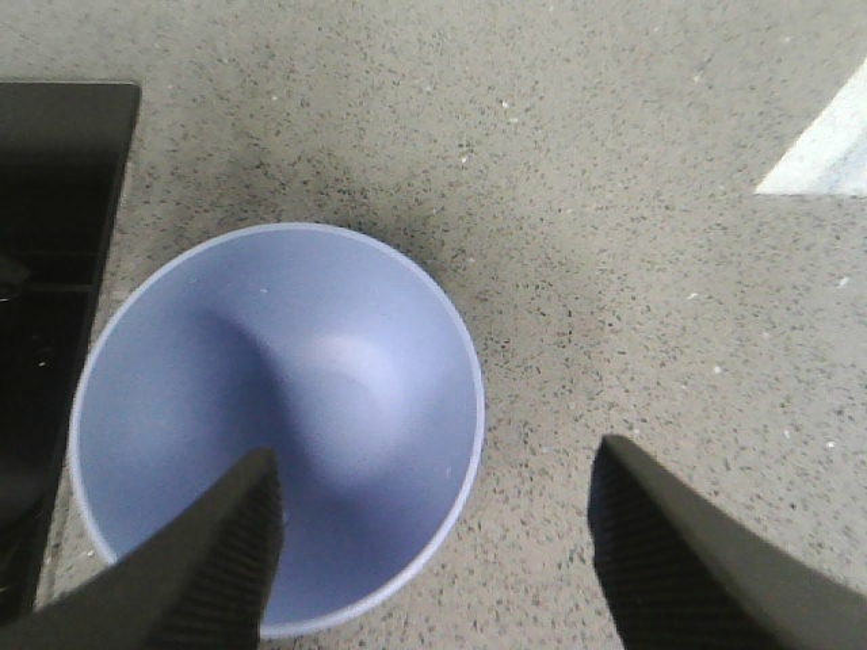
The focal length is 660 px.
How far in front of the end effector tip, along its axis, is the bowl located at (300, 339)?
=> 17.9 cm
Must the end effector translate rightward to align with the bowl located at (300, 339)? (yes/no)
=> No
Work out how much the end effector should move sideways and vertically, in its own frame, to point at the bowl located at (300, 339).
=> Left by 6.1 cm / down by 4.7 cm
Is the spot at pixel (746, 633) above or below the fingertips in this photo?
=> Below
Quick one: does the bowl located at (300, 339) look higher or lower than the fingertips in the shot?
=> Higher
